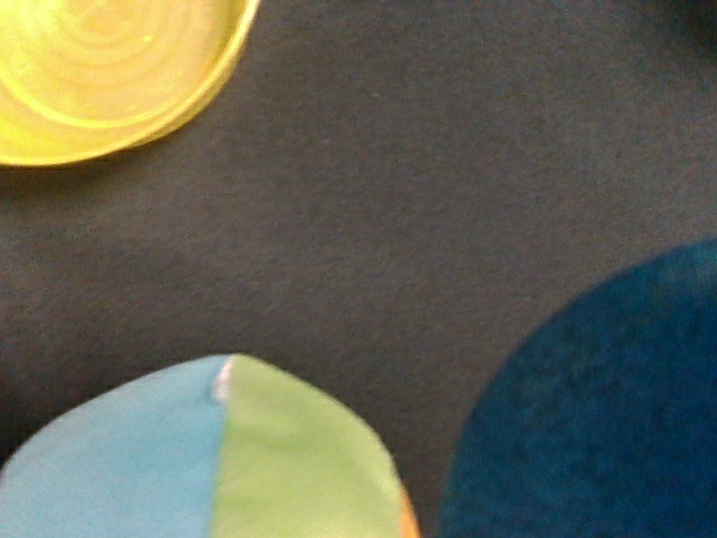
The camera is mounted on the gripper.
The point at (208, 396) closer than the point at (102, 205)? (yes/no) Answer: Yes
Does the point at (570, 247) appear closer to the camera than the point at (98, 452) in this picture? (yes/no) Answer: No
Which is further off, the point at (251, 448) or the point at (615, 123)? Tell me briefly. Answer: The point at (615, 123).
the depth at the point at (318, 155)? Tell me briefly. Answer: About 22.6 cm from the camera.
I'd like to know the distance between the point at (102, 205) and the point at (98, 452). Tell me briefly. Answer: 10.3 cm
